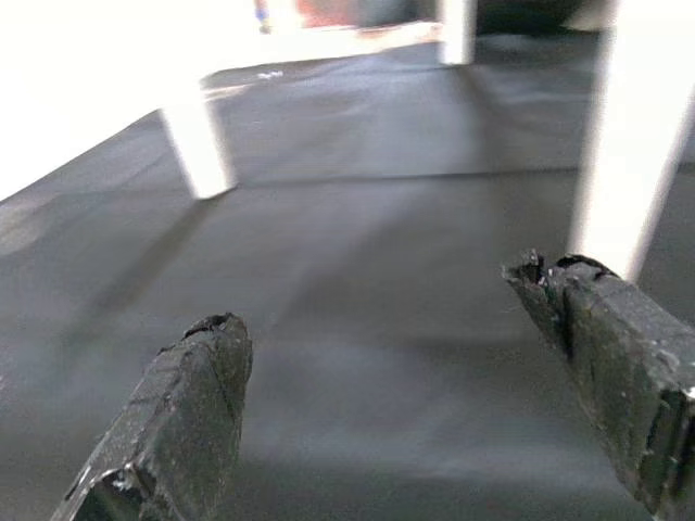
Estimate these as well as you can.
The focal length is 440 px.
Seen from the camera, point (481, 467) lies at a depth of 17.8 centimeters.
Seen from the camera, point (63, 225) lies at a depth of 39.3 centimeters.
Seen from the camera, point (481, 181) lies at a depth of 35.9 centimeters.
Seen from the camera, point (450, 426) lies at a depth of 19.3 centimeters.
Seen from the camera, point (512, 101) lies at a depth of 48.8 centimeters.
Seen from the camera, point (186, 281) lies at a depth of 30.1 centimeters.
